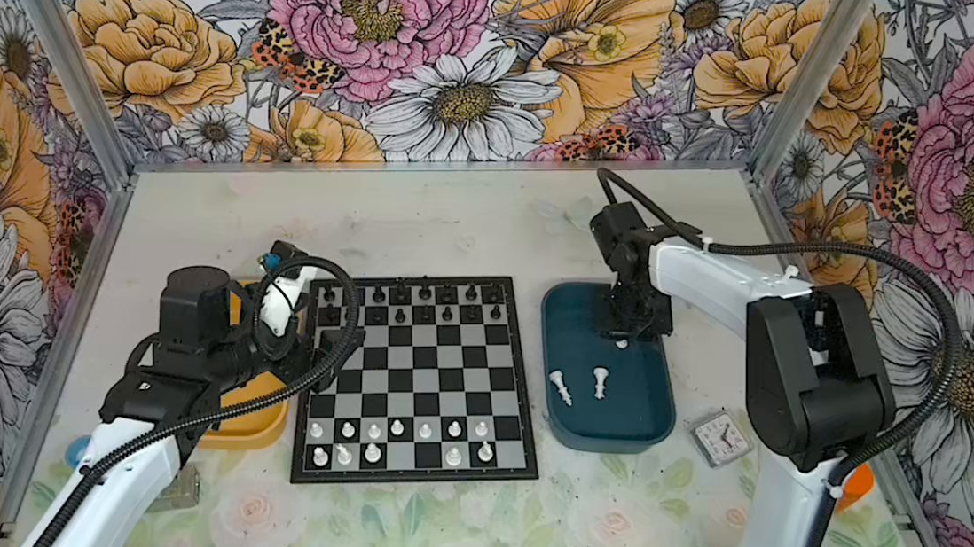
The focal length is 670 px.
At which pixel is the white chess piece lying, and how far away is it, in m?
(555, 373), 0.953 m
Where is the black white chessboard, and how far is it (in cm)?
(432, 389), 93.7 cm
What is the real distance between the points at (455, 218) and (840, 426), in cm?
70.7
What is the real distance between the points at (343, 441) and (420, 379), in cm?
13.7
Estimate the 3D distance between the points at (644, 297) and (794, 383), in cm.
28.4
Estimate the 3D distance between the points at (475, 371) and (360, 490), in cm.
22.6
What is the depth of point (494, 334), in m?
0.996
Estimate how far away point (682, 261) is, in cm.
68.4
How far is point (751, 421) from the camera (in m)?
0.575
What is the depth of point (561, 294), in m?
0.994
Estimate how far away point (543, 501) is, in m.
0.860
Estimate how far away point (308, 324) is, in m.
1.006
